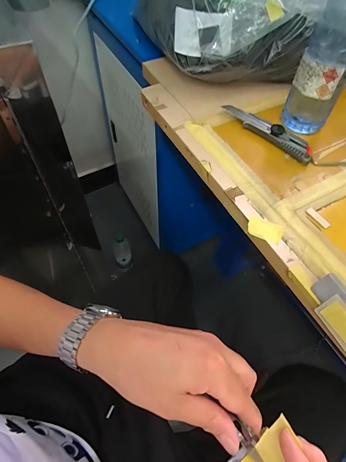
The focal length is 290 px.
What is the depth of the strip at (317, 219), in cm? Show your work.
Edges: (307, 208), (328, 228)
Physical size across the view ≈ 3.6 cm
Size in the image = √((328 − 307)² + (228 − 208)²) = 29 px
Depth = focal length × physical size / size in the image = 290 × 3.6 / 29 = 36.0 cm
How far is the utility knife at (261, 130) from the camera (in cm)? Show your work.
Edges: (224, 105), (312, 161)
Physical size across the view ≈ 16.8 cm
Size in the image = √((312 − 224)² + (161 − 105)²) = 104 px
Depth = focal length × physical size / size in the image = 290 × 16.8 / 104 = 46.8 cm
